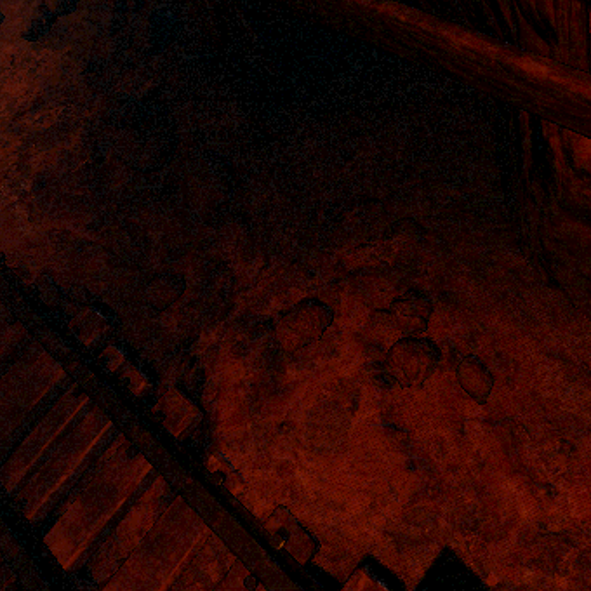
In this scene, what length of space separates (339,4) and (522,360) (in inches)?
67.2

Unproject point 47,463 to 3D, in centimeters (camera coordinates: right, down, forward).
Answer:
(-116, 81, 293)

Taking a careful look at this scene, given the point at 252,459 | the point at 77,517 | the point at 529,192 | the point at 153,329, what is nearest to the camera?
the point at 529,192

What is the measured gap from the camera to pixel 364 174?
309 cm

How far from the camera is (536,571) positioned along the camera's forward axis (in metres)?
2.02

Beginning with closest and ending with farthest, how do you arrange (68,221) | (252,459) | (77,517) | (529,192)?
1. (529,192)
2. (252,459)
3. (77,517)
4. (68,221)

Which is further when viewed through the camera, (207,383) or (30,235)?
(30,235)

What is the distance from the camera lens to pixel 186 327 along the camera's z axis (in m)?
3.14

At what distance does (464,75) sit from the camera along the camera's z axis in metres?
2.00

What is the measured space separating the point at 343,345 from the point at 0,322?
79.1 inches

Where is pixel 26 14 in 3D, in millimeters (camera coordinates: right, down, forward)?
(-2142, -2306, 4894)

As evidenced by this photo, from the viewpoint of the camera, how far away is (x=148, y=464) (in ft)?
8.95

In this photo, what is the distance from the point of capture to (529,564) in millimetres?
2056

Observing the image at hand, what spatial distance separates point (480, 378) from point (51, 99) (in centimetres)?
362

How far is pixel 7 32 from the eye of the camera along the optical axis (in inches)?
193

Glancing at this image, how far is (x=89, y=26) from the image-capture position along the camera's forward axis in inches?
178

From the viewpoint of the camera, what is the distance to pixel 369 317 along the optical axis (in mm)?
2668

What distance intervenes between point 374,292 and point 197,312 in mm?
1030

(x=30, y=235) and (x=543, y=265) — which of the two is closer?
(x=543, y=265)

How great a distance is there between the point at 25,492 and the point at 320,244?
1857mm

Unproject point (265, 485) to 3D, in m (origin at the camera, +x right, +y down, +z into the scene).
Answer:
(-0.11, 0.83, 2.50)

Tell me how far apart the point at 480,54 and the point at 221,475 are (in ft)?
6.55
